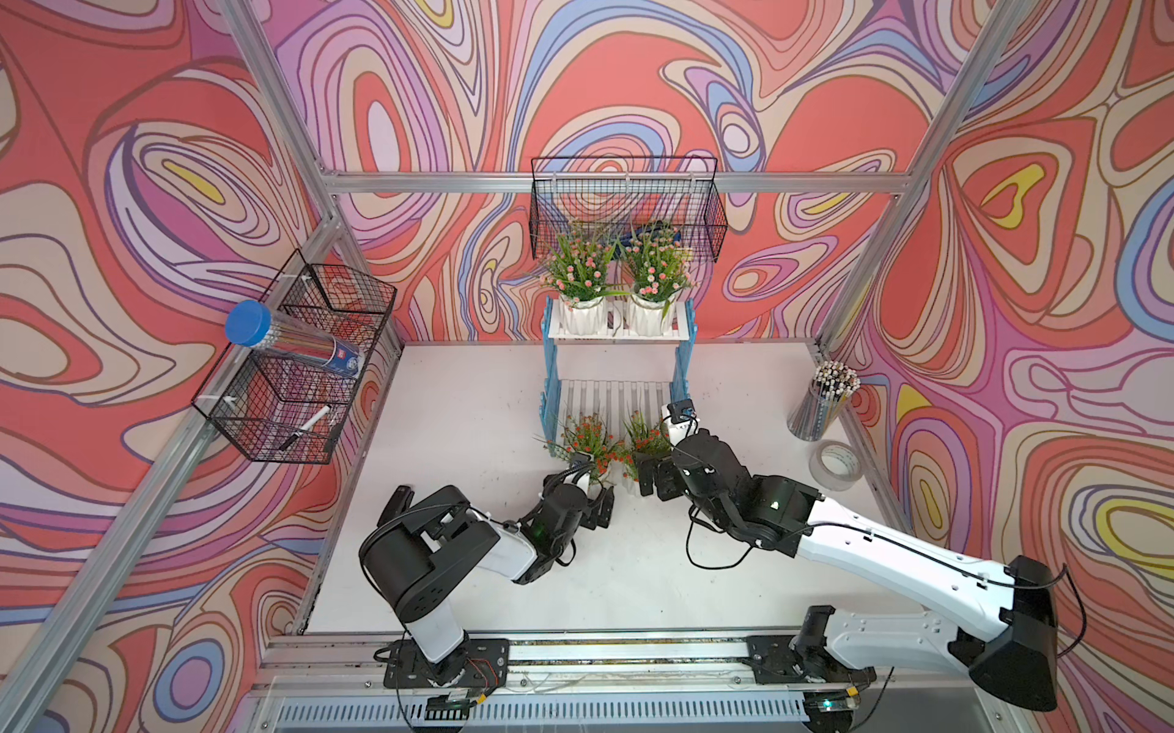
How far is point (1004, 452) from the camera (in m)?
0.724
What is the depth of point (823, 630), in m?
0.647
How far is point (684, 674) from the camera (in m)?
0.740
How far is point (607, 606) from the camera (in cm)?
81.7
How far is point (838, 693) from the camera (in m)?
0.728
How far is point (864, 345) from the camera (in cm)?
110.4
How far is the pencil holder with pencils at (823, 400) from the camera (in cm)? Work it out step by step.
Endpoints: (800, 435), (846, 366)
Physical size ≈ 18.6 cm
Size in the image = √((846 − 800)² + (435 − 366)²) = 83 px
Focal length ≈ 450 px
Depth = focal length × physical size / size in the image = 450 × 18.6 / 83 = 100.8 cm
